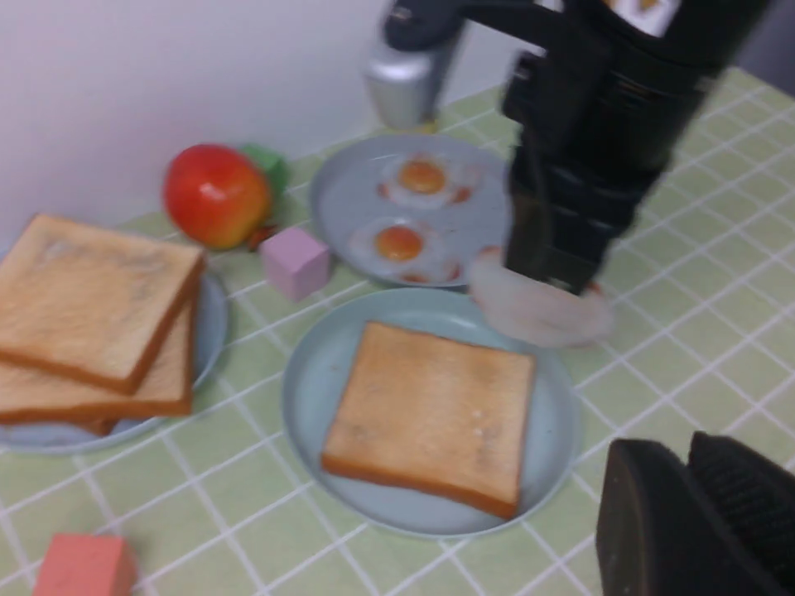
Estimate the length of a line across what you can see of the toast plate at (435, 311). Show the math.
True span: about 18.6 cm
Opposite edges: (304, 336), (552, 493)
Span in the image = sqrt((552 - 304)^2 + (493 - 336)^2) = 294 px
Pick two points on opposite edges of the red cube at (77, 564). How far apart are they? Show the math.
True span: about 4.3 cm
Opposite edges: (42, 564), (134, 564)
Span in the image = 134 - 42 = 92 px
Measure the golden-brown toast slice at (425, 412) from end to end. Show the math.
True span: about 10.9 cm
Opposite edges: (344, 392), (523, 438)
Span in the image = sqrt((523 - 344)^2 + (438 - 392)^2) = 185 px
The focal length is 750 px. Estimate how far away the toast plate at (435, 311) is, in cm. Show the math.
Distance = focal length * true span / span in the image = 750 * 18.6 / 294 = 47.4 cm
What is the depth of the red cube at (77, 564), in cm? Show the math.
Distance = focal length * true span / span in the image = 750 * 4.3 / 92 = 35.1 cm
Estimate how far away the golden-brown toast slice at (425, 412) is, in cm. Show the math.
Distance = focal length * true span / span in the image = 750 * 10.9 / 185 = 44.2 cm
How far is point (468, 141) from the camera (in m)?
0.695
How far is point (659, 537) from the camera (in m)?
0.091
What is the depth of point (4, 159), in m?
0.492
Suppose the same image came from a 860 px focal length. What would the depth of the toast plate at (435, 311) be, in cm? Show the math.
Distance = focal length * true span / span in the image = 860 * 18.6 / 294 = 54.4 cm
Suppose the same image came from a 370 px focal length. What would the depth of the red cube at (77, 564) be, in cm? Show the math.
Distance = focal length * true span / span in the image = 370 * 4.3 / 92 = 17.3 cm
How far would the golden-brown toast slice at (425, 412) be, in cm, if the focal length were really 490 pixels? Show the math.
Distance = focal length * true span / span in the image = 490 * 10.9 / 185 = 28.9 cm
